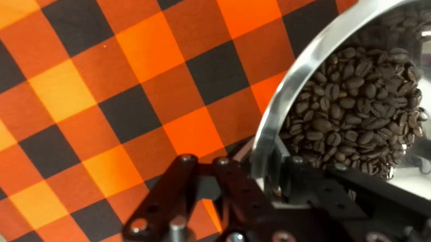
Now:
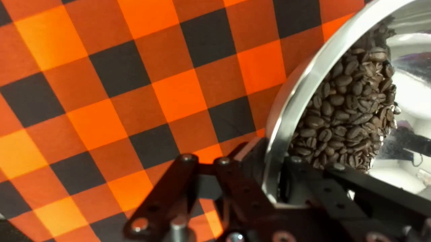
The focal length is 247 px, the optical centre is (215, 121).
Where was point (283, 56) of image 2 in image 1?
hidden
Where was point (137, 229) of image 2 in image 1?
on the gripper
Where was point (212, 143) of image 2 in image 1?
hidden
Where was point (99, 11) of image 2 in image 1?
[104, 58]
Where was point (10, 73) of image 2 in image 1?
[28, 126]
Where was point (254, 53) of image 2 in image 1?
[269, 80]
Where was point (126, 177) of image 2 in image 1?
hidden
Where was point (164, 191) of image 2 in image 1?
on the gripper
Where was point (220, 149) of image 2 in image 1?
hidden
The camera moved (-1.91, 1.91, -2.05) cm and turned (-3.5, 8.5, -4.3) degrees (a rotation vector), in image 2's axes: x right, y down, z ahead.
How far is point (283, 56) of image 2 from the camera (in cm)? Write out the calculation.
Same point in image 1: hidden, so can't triangulate
Depth: about 23.6 cm
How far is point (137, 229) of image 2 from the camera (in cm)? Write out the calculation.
Same point in image 1: it moves with the camera, so can't triangulate
Depth: about 8.0 cm
